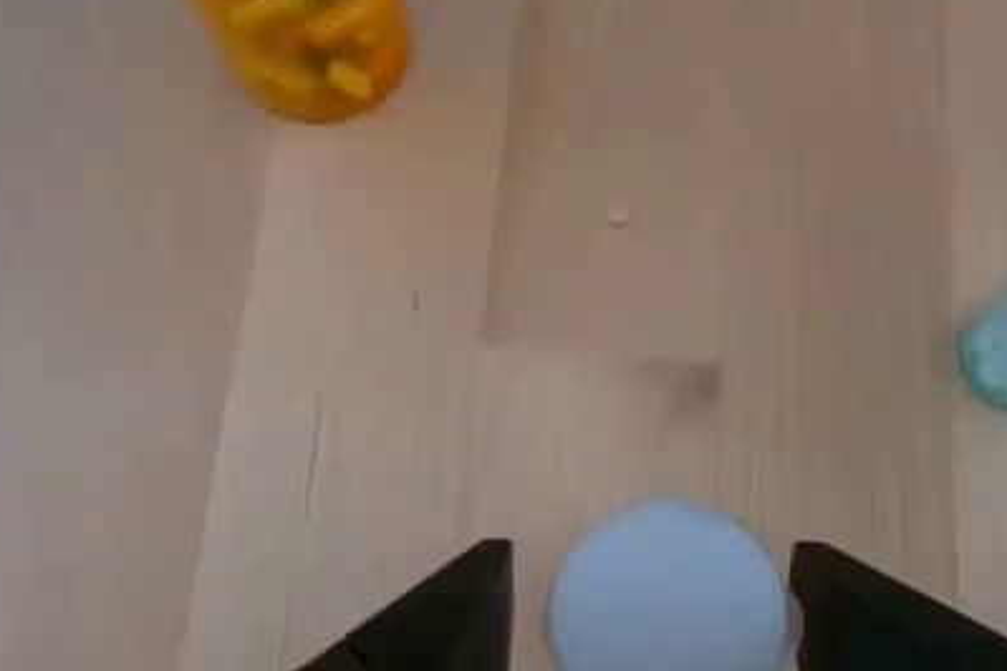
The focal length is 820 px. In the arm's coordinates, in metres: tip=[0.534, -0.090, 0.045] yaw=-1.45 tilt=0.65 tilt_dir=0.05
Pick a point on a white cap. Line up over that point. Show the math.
White cap: at (672, 619)
Going straight down, the gripper lands at: (650, 592)
Gap right in the image ≈ 0.002 m
Gap up in the image ≈ -0.004 m
Image right, in the arm's axes = (cos(yaw), sin(yaw)) = (cos(-1.45), sin(-1.45)) = (0.121, -0.993)
Image up, in the arm's axes = (-sin(yaw), cos(yaw)) = (0.993, 0.121)
Move = gap right · image right + gap up · image up = 0.002 · (0.121, -0.993) + (-0.004) · (0.993, 0.121) = (-0.004, -0.002) m
Goal = tip + move = (0.534, -0.090) + (-0.004, -0.002) = (0.530, -0.092) m
Distance to move = √((-0.004)² + (-0.002)²) = 0.004 m
Lined up before moving (within 0.02 m)? 0.004 < 0.02, so yes
